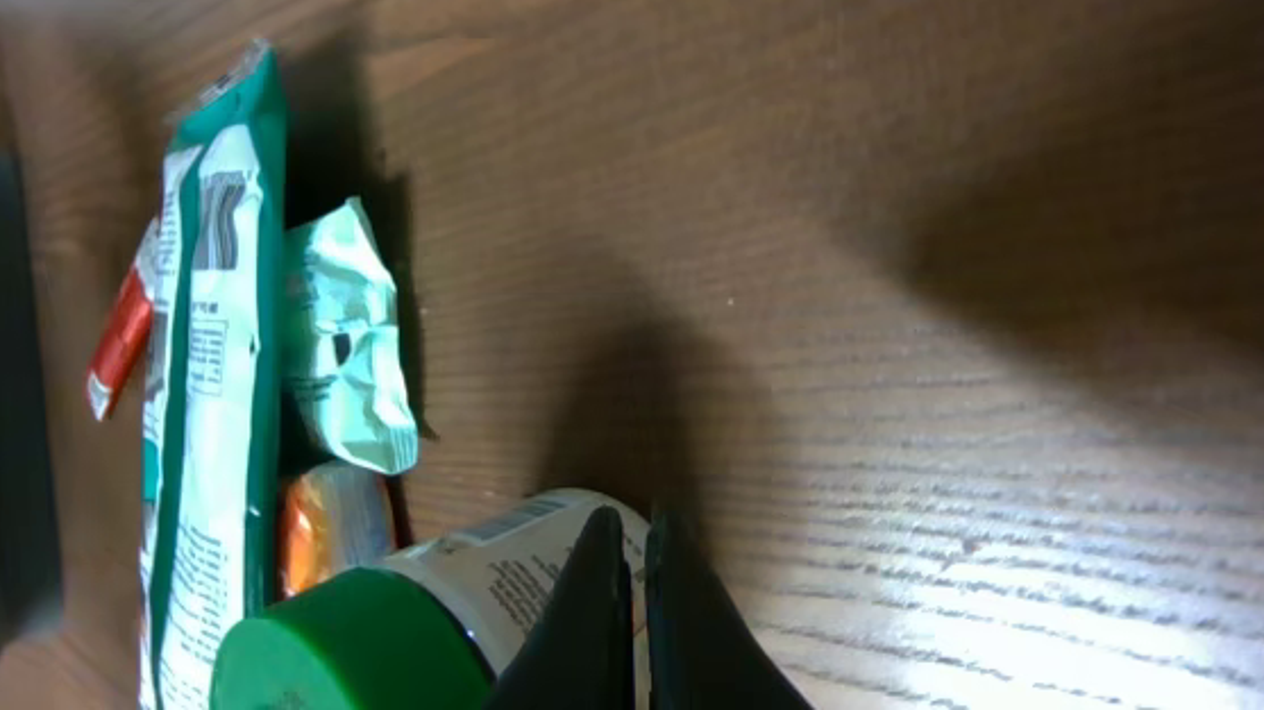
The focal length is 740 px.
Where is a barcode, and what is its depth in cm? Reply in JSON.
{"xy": [214, 252], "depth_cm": 22.6}
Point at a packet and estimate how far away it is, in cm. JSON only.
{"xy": [341, 325], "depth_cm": 22.1}
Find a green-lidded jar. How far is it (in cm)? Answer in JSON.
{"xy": [395, 638], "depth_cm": 11.5}
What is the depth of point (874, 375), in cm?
14.3
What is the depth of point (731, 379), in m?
0.162
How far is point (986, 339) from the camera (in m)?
0.130
